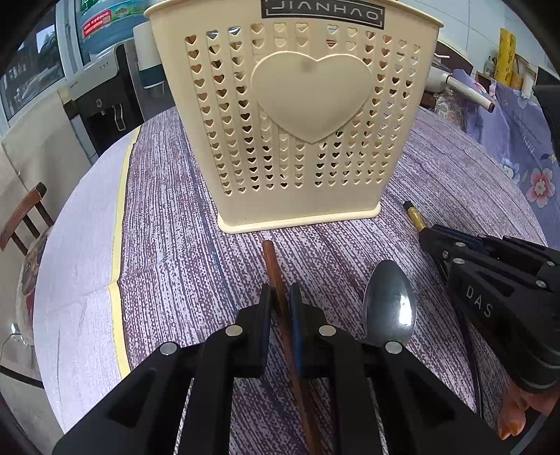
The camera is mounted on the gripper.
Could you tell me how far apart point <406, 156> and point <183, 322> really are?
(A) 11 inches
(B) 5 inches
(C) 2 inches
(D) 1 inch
(A)
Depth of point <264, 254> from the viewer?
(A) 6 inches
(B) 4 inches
(A)
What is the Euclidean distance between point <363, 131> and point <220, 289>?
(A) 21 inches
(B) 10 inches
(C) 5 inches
(C)
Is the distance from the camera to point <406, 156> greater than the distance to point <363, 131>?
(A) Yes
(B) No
(A)
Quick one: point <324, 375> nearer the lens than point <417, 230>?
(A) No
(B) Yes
(B)
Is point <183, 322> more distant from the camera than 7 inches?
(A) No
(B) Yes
(A)
